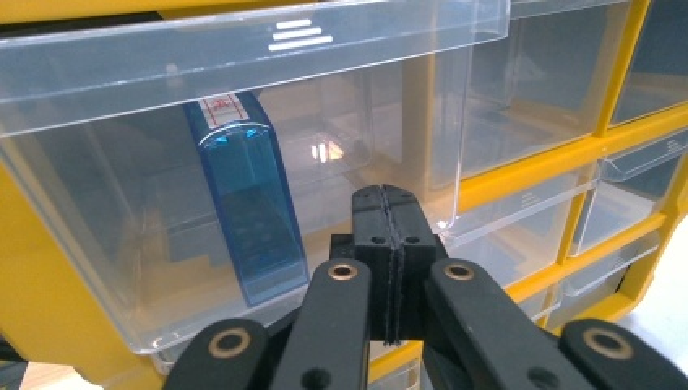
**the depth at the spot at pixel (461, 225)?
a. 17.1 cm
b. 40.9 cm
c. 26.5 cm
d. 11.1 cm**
a

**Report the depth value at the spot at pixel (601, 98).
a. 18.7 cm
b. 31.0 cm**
a

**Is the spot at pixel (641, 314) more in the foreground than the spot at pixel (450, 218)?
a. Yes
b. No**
b

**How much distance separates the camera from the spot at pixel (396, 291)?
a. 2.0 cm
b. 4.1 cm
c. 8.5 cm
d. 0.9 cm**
c

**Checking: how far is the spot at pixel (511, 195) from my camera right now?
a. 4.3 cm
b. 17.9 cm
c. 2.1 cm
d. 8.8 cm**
b

